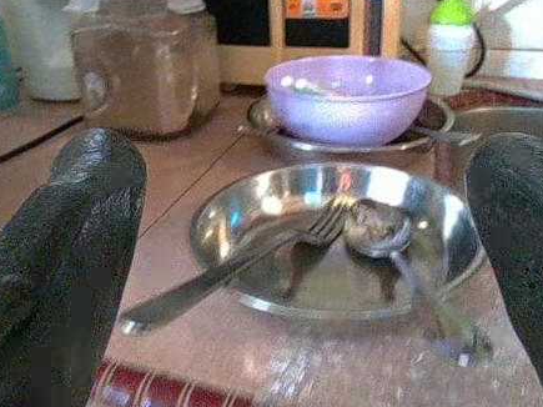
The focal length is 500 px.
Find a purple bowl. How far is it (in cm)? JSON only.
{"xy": [316, 119], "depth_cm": 39.6}
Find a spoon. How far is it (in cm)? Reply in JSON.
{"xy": [377, 229], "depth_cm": 31.5}
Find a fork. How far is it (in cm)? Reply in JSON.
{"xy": [166, 300], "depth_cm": 22.6}
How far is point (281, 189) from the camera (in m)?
0.353
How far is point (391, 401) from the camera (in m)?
0.208
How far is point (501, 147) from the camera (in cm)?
9.6
